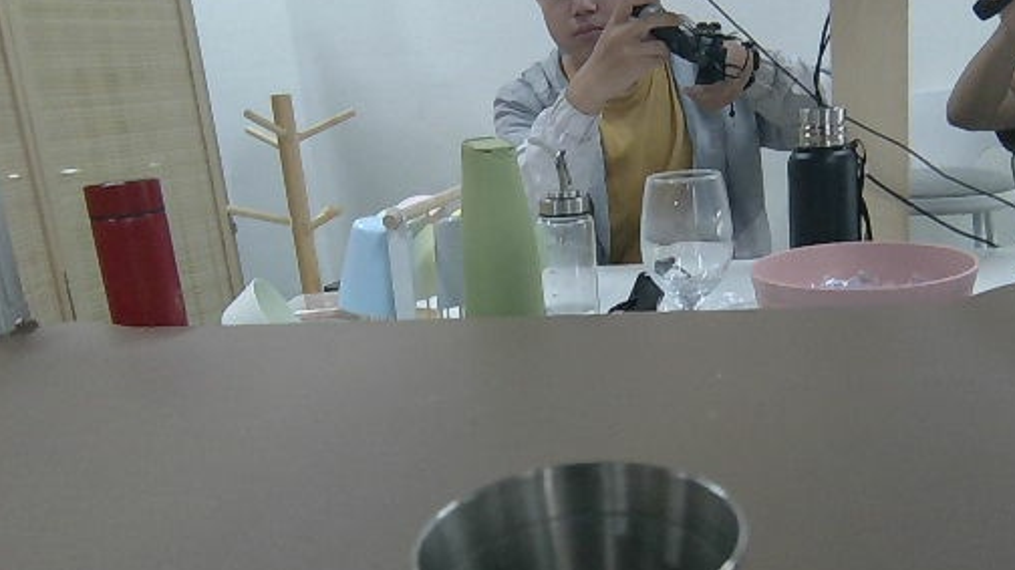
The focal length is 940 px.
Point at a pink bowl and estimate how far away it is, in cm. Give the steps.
Pixel: (782, 287)
Opposite edges: (752, 274), (975, 274)
Size in pixels = 975 - 752 = 223 px
Actual size ≈ 19.7 cm
Distance = focal length · actual size / size in pixels = 940 · 19.7 / 223 = 83.0 cm
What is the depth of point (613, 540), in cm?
15.3
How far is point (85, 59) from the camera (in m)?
1.67
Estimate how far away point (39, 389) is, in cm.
65.6
